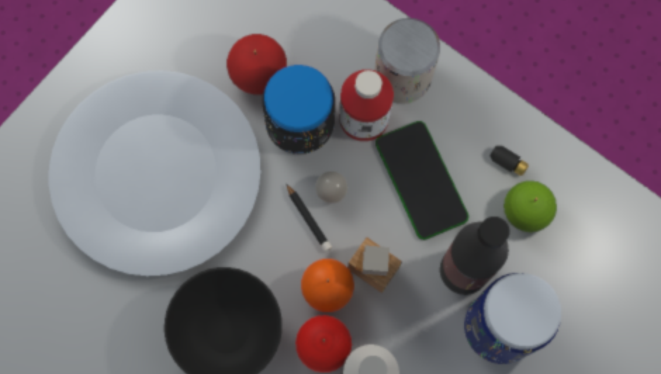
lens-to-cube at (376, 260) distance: 1.23 metres
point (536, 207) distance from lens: 1.28 metres
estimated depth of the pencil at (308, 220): 1.32 metres
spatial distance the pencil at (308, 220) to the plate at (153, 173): 0.20 metres
